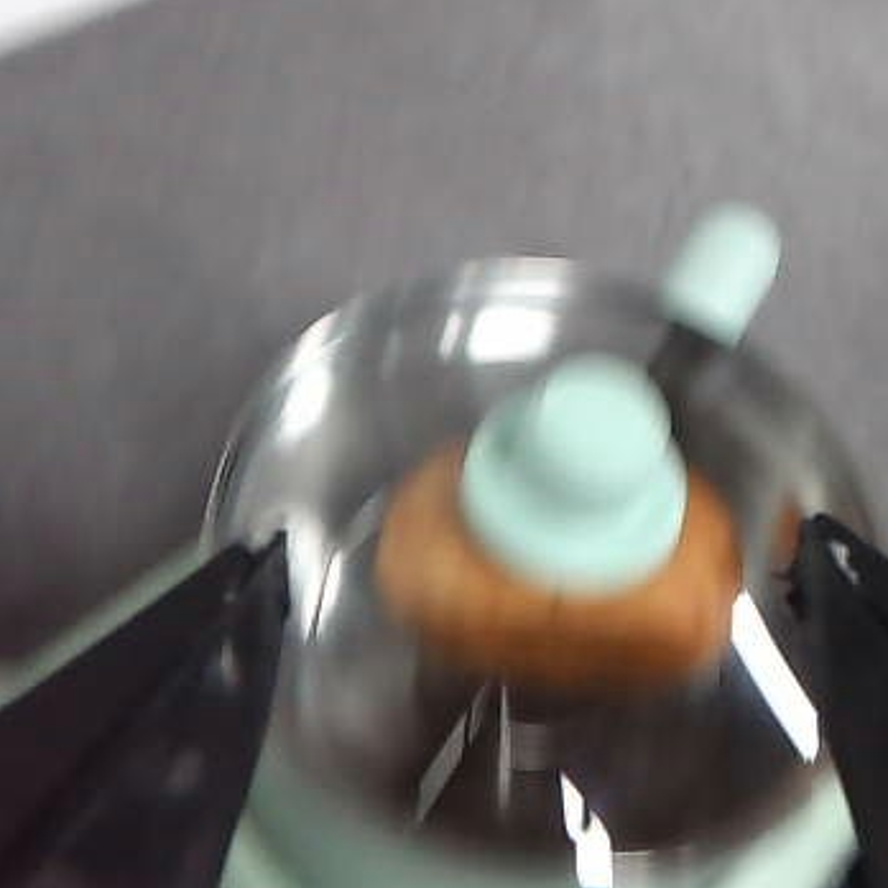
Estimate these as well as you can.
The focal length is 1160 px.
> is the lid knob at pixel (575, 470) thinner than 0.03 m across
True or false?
false
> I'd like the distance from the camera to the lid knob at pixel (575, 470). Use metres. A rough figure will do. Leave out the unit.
0.23
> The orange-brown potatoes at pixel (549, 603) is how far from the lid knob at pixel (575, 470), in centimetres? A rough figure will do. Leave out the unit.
4
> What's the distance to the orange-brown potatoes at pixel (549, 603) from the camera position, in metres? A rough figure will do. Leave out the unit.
0.25
